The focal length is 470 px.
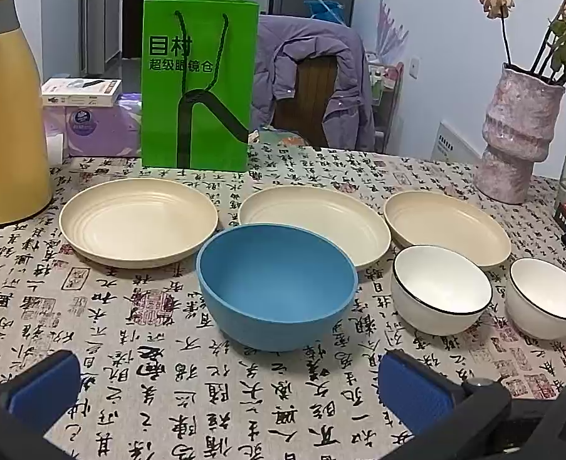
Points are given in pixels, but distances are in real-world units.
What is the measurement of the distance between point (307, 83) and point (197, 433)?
121.7cm

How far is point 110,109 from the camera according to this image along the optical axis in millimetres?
716

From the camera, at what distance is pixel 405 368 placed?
123 mm

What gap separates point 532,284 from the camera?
0.539m

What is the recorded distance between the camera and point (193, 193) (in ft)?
2.097

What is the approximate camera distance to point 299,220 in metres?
0.661

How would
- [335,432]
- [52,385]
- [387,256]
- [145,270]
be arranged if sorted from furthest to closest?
[387,256] → [145,270] → [335,432] → [52,385]

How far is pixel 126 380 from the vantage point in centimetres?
38.2

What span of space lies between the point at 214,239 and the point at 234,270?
40 millimetres

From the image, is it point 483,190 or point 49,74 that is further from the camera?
point 49,74

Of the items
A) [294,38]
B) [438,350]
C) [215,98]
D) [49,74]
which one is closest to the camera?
[438,350]

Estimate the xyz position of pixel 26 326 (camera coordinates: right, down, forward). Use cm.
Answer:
(-25.6, 9.7, 41.3)

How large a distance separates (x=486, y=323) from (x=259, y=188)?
390 millimetres

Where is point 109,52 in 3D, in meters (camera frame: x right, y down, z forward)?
(-1.755, -1.851, 4.367)

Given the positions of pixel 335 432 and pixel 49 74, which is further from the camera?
pixel 49 74

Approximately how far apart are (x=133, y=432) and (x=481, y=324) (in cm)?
40.0

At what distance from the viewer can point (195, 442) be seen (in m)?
0.344

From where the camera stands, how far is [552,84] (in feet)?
2.387

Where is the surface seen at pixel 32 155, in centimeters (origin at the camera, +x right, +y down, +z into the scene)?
(-32.7, -10.1, 54.8)

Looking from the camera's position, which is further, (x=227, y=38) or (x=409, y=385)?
(x=227, y=38)

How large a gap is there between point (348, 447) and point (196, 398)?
0.137 meters

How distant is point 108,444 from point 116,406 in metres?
0.039

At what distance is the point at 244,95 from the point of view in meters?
0.712
